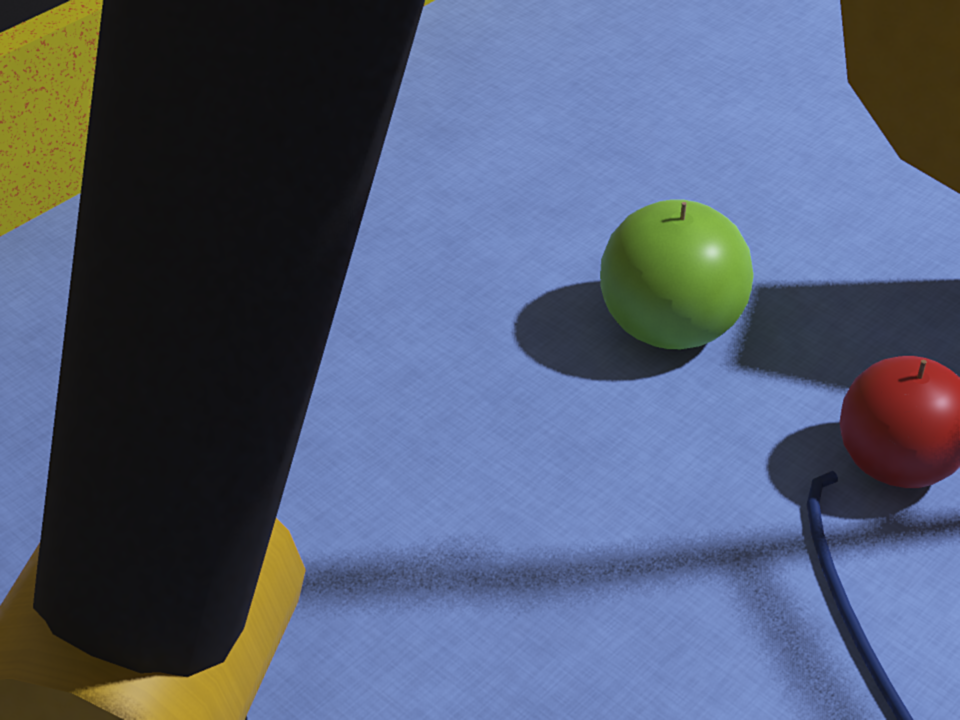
Find the real distance, not the image one, between pixel [61, 498] and pixel [821, 519]. (in centimeters)
The distance from pixel [61, 498] to pixel [821, 519] is 44.0 cm.
Find which of pixel [21, 18] and pixel [821, 519] lies farther from the camera.
Between pixel [21, 18] and pixel [821, 519], the object deeper in the scene is pixel [21, 18].
What's the depth to pixel [698, 190] (centimeters)?
The distance between the lens and pixel [698, 190] is 97.9 cm.
Which is closest to the camera between pixel [626, 416] and pixel [61, 498]?
Out of pixel [626, 416] and pixel [61, 498], closest to the camera is pixel [61, 498].
